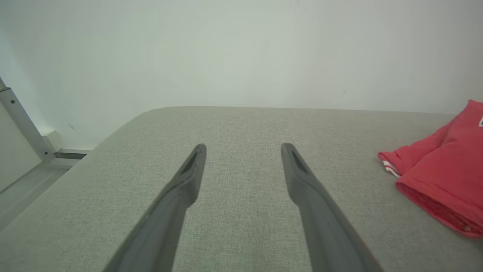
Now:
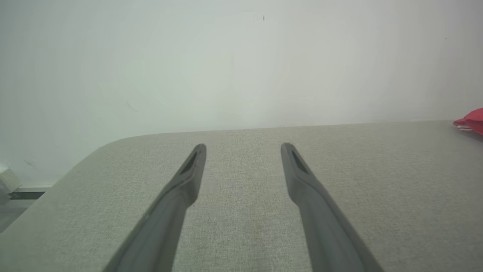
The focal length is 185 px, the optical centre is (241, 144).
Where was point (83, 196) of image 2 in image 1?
[134, 147]
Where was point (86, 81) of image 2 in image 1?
[129, 54]
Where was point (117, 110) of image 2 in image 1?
[154, 83]
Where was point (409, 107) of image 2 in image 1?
[440, 100]
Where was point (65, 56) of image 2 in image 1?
[112, 29]
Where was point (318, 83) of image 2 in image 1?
[347, 68]
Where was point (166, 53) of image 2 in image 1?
[203, 30]
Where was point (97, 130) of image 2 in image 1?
[135, 101]
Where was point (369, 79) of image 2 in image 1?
[401, 68]
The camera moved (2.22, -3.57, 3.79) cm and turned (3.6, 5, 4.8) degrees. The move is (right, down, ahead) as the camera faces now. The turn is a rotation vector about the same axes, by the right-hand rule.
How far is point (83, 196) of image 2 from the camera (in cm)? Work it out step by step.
In image 1: (134, 147)
Lens distortion: too large to triangulate
Depth ≈ 27.1 cm
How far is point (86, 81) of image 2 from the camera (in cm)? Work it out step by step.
In image 1: (129, 54)
Lens distortion: too large to triangulate
Depth ≈ 51.9 cm
